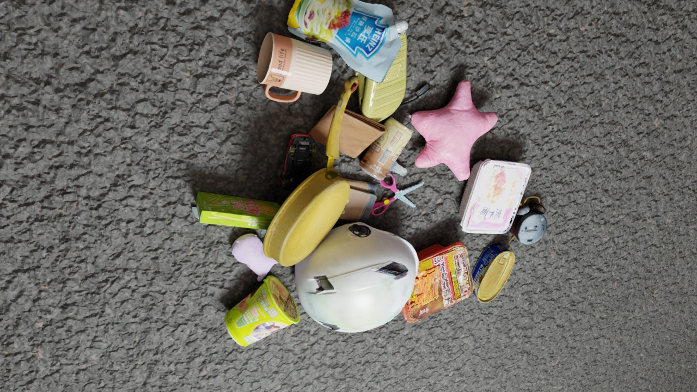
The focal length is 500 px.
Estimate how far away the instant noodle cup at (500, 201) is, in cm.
111.7
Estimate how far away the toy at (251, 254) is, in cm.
99.0
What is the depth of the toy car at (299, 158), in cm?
93.6
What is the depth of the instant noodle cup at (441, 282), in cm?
114.8
